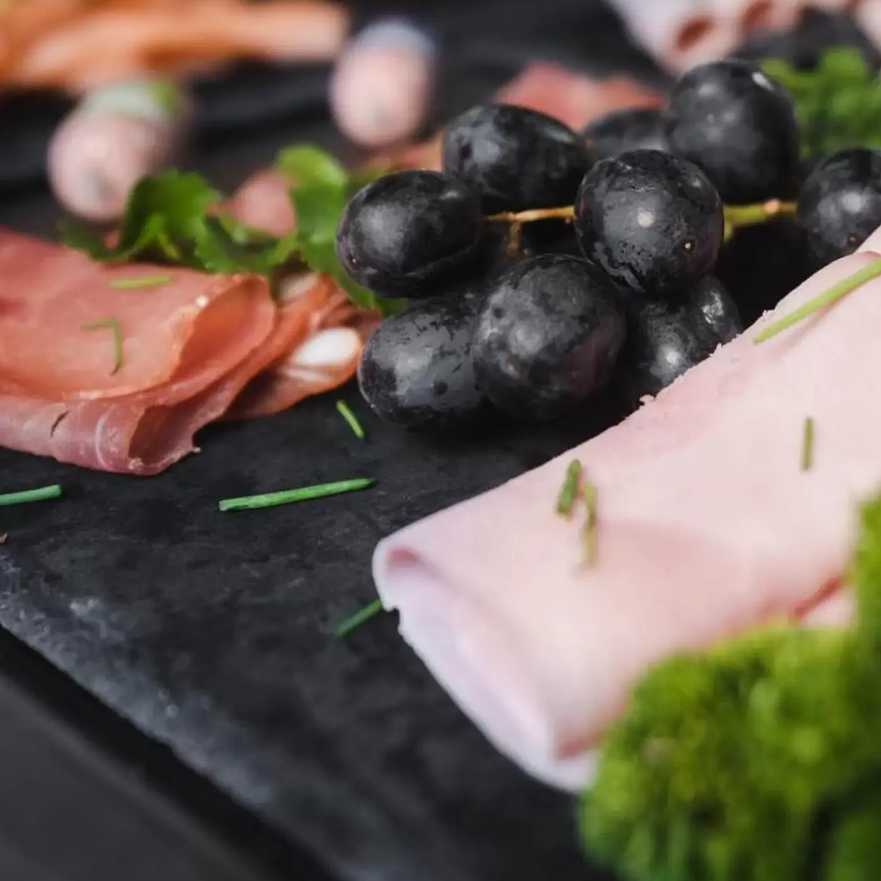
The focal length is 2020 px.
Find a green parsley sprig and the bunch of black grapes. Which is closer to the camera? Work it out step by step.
Green parsley sprig: at (219, 236), depth ≈ 40.5 cm
Bunch of black grapes: at (590, 247), depth ≈ 35.8 cm
Comparison: 35.8 < 40.5
Closer to the camera: bunch of black grapes
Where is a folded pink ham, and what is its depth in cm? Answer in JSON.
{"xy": [877, 385], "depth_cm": 31.7}
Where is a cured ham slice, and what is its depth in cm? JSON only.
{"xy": [689, 513], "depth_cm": 31.1}
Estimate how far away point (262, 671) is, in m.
0.321
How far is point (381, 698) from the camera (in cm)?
31.5
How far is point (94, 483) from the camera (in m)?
0.369
